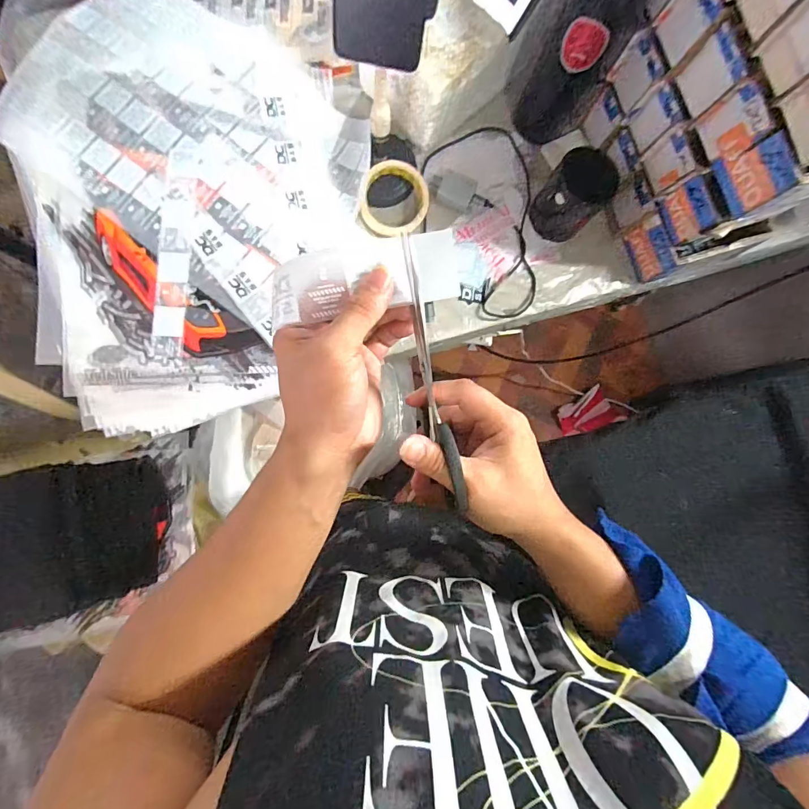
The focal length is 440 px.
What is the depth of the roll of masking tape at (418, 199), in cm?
60.0
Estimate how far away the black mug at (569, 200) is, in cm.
58.9
